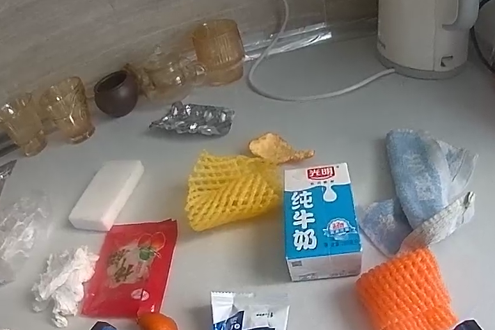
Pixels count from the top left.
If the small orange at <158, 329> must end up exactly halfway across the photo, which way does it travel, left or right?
right

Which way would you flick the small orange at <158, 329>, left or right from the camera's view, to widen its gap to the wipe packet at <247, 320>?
left

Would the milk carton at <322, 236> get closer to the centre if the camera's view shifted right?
yes

